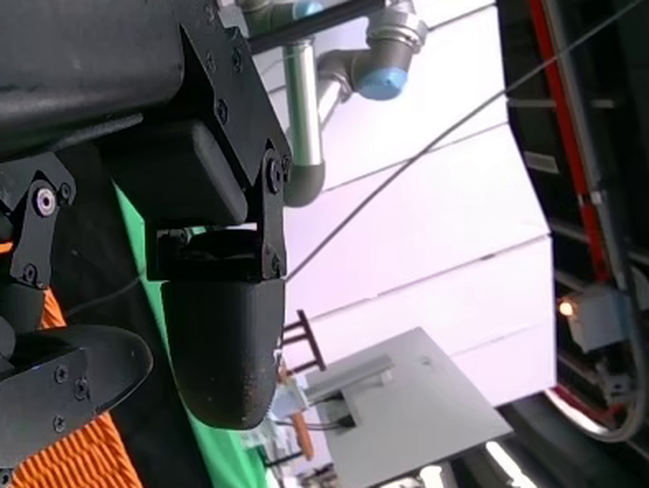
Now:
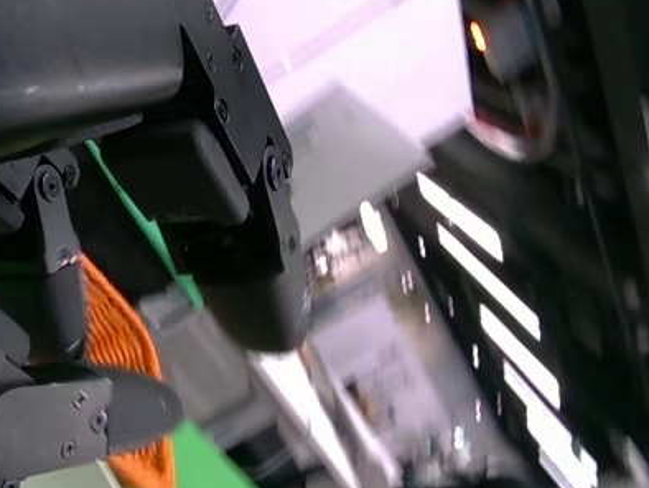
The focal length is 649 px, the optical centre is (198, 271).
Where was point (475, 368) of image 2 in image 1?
out of view
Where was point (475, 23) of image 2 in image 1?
[565, 296]
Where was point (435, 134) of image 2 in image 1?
[512, 394]
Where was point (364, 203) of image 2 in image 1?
[431, 457]
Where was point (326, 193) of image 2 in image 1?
[391, 436]
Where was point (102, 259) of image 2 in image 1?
[146, 458]
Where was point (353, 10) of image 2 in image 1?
[444, 258]
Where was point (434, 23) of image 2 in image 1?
[523, 286]
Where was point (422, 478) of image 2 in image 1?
out of view
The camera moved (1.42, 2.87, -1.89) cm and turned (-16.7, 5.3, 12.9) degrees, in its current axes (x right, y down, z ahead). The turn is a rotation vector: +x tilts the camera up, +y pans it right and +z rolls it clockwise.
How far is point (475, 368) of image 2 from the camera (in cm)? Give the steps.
Same point in image 1: out of view, so can't triangulate
Estimated depth: about 552.2 cm
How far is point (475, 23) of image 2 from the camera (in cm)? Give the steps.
Same point in image 1: (565, 296)
Lens distortion: small
Without the rotation = (565, 296) rotated by (16.7, -5.3, -12.9) degrees = (480, 30)
Disparity in y = 30 - 23 = 7 px, too small to triangulate
Estimated depth: about 410.0 cm
